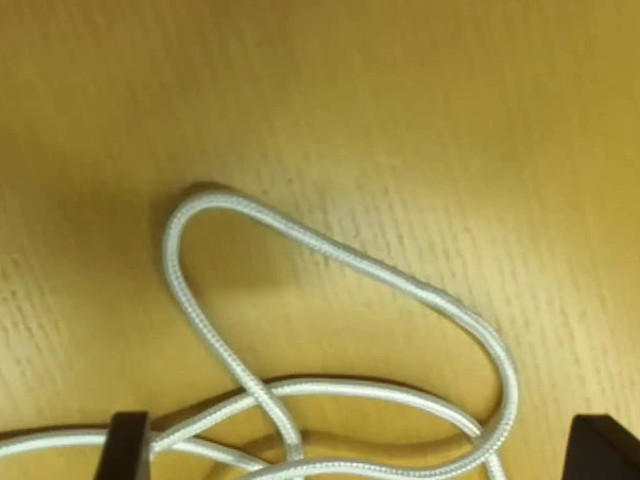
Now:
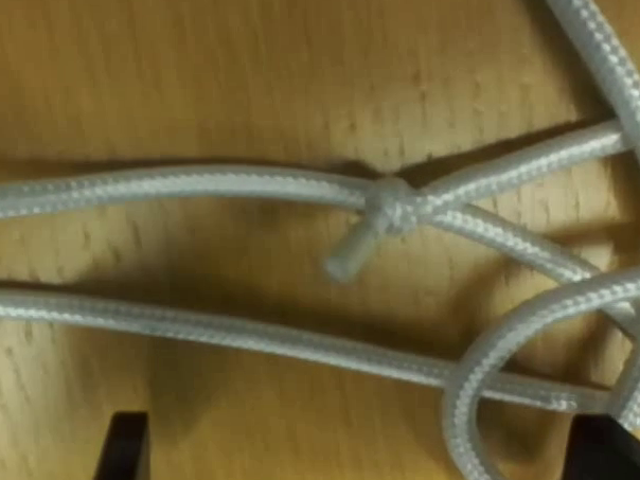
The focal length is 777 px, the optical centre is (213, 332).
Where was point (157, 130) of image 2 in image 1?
[18, 418]
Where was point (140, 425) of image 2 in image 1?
on the gripper
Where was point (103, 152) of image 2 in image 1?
out of view
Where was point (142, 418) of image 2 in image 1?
on the gripper
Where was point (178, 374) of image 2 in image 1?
out of view
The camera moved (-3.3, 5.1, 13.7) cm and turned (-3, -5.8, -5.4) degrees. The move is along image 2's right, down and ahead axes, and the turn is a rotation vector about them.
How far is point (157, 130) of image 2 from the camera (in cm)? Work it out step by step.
In image 1: (18, 418)
Lens distortion: small
Corrected for the turn = (18, 418) rotated by (3, 5.8, 5.4) degrees = (95, 361)
Disparity in y = 361 - 130 = 231 px
Pixels from centre = 361 - 332 = 29 px
Depth = (focal length * move down - pixels from centre * move ahead) / disparity = (777 * 5.1 - 29 * 13.7) / 231 = (3962.7 - 397.3) / 231 = 3565.4 / 231 = 15.4 cm
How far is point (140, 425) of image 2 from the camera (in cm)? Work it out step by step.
In image 1: it moves with the camera, so can't triangulate
Depth ≈ 14.8 cm
